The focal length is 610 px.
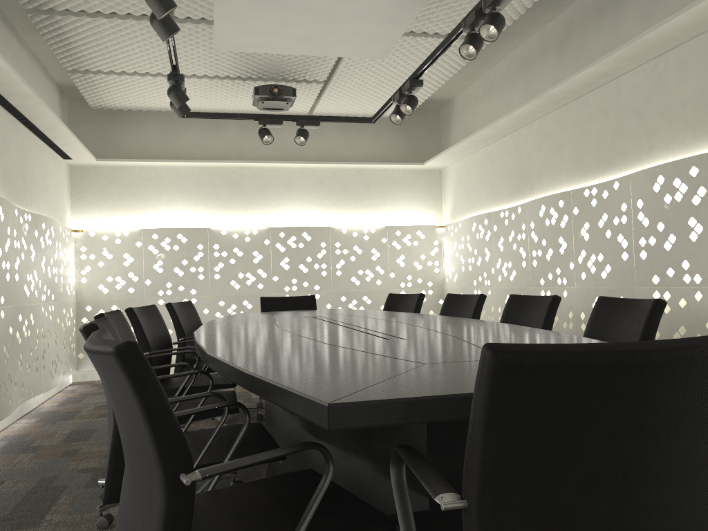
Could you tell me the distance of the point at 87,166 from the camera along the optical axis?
579 cm

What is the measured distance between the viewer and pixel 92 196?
19.0ft

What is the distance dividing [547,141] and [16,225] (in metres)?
3.71

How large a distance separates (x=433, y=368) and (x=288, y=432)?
38.5 inches

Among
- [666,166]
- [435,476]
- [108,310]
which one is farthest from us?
[108,310]

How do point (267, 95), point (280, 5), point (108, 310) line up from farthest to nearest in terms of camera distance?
1. point (108, 310)
2. point (267, 95)
3. point (280, 5)

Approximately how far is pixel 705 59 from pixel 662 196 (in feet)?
2.29

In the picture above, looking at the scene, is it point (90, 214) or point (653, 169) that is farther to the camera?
point (90, 214)

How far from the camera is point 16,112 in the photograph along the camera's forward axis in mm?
4013

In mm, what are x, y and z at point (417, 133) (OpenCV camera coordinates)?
(682, -1413, 6542)

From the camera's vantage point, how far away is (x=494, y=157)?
534 centimetres

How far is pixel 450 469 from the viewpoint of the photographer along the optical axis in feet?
4.12

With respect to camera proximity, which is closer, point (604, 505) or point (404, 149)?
point (604, 505)

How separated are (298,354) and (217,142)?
488cm

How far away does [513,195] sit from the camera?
16.5 feet

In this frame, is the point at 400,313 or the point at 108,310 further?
the point at 108,310

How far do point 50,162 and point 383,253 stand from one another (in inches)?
124

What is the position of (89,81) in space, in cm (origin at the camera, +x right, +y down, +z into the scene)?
(-208, -145, 483)

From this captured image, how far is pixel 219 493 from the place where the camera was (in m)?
1.35

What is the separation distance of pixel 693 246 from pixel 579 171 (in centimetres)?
118

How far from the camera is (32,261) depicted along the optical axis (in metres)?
4.28

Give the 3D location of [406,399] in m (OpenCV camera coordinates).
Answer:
(0.08, 0.20, 0.93)

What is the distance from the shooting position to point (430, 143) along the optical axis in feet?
21.5
